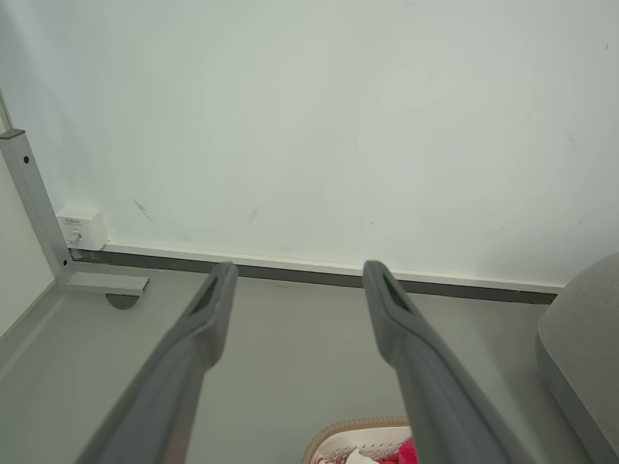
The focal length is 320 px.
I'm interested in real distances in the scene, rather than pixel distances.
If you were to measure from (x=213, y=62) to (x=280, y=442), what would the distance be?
26.67 inches

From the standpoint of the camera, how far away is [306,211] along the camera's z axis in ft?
2.420

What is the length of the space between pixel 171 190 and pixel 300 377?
0.496m

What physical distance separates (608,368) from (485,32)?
0.582m

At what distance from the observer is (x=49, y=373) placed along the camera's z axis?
1.769ft

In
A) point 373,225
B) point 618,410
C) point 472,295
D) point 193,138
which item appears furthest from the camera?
point 472,295

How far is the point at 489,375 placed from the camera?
0.666 m

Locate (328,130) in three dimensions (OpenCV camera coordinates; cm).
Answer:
(3.8, -20.3, 64.1)

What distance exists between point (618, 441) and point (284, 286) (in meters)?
0.666

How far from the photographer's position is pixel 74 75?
580 millimetres

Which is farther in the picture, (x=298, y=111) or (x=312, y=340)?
(x=312, y=340)

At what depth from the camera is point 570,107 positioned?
2.027 feet

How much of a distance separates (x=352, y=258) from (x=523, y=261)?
1.431 ft

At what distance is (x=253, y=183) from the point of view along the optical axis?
0.700 metres

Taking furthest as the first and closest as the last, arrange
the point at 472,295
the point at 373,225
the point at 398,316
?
the point at 472,295
the point at 373,225
the point at 398,316

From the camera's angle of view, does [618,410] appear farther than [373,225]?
No

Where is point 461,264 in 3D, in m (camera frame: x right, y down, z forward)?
(0.391, 0.084, 0.821)

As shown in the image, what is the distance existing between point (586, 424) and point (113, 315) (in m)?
0.925

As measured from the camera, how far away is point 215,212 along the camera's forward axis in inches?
29.09

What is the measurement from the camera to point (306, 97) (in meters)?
0.609

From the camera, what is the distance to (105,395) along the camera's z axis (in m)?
0.521

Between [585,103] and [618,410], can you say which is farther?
[585,103]

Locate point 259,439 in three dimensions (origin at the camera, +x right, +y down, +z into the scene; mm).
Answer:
(-82, 345, 498)
